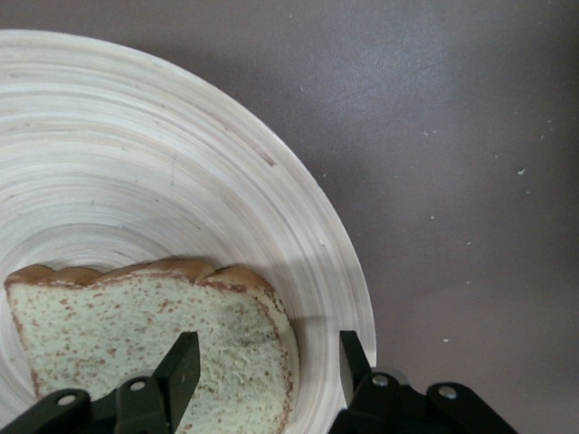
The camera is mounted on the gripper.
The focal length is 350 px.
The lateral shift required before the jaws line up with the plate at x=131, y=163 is 6.5cm to the left.
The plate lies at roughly 16.6cm from the camera.
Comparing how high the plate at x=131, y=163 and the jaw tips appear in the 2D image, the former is higher.
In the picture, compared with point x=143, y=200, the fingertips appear lower.
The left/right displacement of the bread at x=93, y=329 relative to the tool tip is 9.1cm to the left.
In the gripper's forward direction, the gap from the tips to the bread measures 1.6cm.
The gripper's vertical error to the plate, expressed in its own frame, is 8.5cm up.
